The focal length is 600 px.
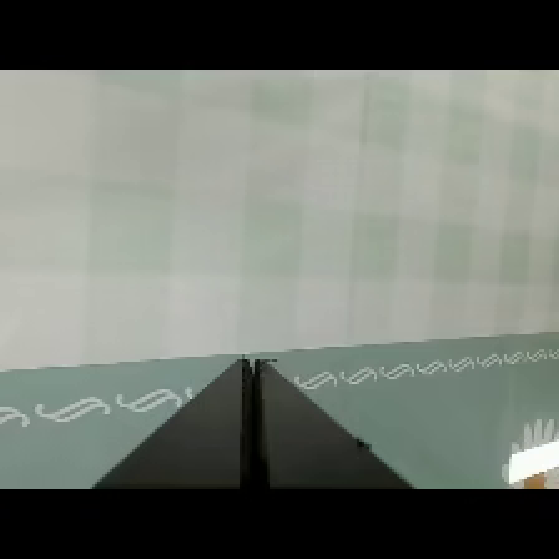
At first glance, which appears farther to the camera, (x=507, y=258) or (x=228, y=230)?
(x=507, y=258)

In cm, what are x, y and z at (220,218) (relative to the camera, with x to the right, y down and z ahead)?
(-1.9, -3.4, 28.4)

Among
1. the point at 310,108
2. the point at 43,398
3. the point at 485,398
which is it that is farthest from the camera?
the point at 485,398

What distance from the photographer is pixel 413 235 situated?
370 mm

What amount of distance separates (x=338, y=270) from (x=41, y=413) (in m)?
0.172

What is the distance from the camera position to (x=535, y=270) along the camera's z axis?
46.2 centimetres

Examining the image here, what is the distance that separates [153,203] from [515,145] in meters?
0.292

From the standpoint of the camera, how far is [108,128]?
0.813 feet

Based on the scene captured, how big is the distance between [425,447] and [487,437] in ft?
0.243

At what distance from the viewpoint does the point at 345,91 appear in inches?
12.83

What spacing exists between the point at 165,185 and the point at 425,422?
0.782 ft

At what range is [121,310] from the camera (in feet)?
0.845

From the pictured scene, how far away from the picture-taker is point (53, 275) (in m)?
0.240

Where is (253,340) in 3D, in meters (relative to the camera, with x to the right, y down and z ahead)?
(-0.004, 0.026, 0.302)

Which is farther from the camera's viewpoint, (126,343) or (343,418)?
(343,418)

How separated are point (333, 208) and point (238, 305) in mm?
80

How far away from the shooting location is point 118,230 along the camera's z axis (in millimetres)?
254

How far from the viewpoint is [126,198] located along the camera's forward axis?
0.255 meters

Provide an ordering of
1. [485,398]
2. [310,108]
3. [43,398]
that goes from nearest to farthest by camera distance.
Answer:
[43,398], [310,108], [485,398]

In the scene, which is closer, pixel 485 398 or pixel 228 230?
pixel 228 230

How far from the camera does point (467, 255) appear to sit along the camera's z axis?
40.7 centimetres

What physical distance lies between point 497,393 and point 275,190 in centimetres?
25.4

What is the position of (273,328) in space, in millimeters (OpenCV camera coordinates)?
(7, 20, 309)
